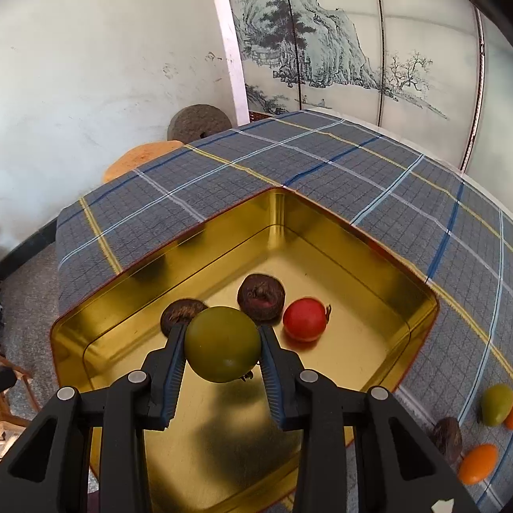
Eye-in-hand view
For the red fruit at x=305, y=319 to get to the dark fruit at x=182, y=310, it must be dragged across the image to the left.
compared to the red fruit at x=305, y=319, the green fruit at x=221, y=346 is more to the left in this shot.
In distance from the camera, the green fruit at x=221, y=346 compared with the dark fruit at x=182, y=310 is closer.
